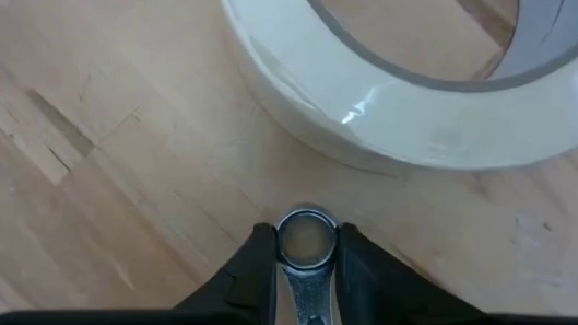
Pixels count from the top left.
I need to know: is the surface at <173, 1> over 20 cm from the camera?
no

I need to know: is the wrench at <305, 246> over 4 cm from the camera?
yes

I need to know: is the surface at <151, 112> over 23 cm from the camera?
no

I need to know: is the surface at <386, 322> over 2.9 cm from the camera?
yes

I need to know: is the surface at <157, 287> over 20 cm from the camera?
no

